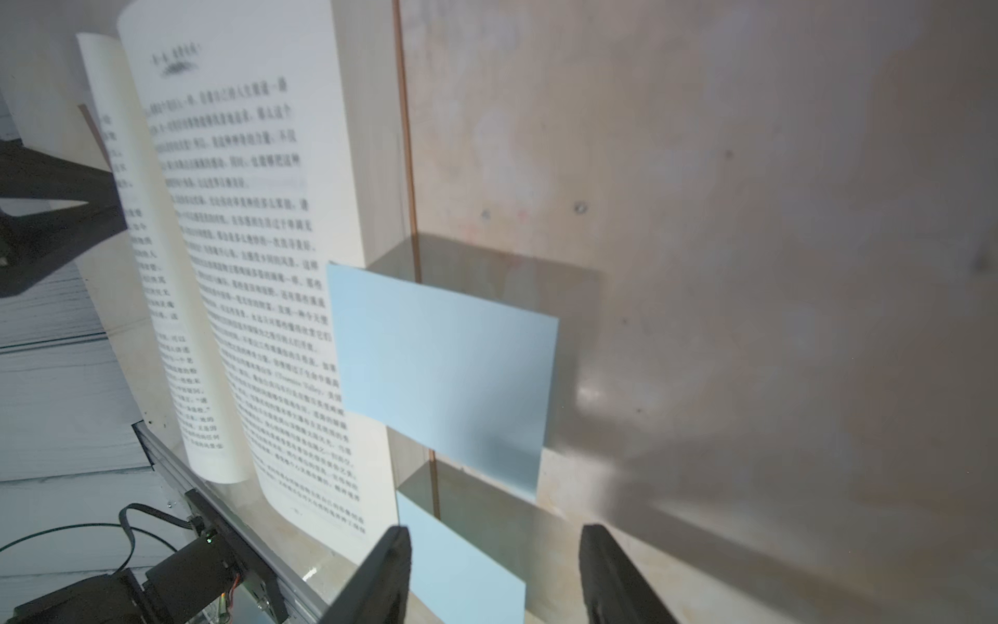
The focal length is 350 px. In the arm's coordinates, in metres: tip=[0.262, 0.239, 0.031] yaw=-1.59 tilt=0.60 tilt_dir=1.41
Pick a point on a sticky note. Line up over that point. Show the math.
Sticky note: pixel (465, 568)
Going straight down, the gripper lands at: (542, 484)
Offset right in the picture: about -0.026 m
Offset up in the picture: about -0.047 m
Picture right, in the arm's axes = (cos(yaw), sin(yaw)) = (cos(-1.59), sin(-1.59)) = (-0.019, -1.000)
Picture up, in the arm's axes = (-sin(yaw), cos(yaw)) = (1.000, -0.019)
Move = offset right * picture right + offset up * picture up = -0.026 * (-0.019, -1.000) + (-0.047) * (1.000, -0.019) = (-0.047, 0.027) m
Goal = tip + move = (0.262, 0.239) + (-0.047, 0.027) = (0.215, 0.266) m
Distance to move = sqrt((-0.047)^2 + 0.027^2) = 0.054 m
Lined up to begin with (within 0.02 m)? 0.054 >= 0.02, so no
